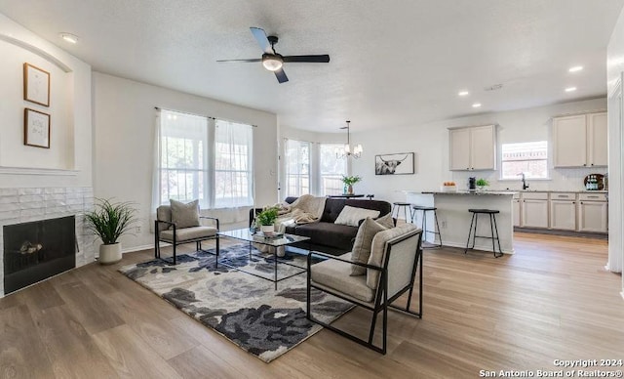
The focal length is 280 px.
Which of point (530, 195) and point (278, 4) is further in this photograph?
point (530, 195)

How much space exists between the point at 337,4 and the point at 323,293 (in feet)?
9.32

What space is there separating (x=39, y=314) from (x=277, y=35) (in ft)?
11.9

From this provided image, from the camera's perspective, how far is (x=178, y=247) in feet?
16.5

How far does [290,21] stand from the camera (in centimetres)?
292

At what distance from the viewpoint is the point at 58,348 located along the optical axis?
2.02 metres

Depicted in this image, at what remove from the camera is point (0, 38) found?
298 cm

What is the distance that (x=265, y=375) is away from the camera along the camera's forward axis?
5.66 ft

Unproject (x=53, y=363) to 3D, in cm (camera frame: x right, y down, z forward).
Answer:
(-171, 115, 185)

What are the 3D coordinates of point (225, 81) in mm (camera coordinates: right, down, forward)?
(-1454, -1816, 4719)

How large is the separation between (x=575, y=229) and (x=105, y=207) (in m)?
8.73

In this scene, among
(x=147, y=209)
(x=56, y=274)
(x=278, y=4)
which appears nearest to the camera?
(x=278, y=4)

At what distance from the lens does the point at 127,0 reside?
2.62m

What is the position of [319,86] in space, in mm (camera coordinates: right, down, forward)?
(130, -1822, 4961)

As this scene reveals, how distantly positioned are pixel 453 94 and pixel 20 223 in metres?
6.83

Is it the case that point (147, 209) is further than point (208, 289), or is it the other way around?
point (147, 209)

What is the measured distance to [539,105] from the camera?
634cm

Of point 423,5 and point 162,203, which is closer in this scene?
point 423,5

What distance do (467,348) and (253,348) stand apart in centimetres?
153

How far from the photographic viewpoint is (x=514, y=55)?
371cm

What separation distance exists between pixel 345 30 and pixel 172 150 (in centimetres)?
376

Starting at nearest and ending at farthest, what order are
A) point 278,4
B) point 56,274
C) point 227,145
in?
point 278,4 → point 56,274 → point 227,145

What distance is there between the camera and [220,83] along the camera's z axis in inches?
190
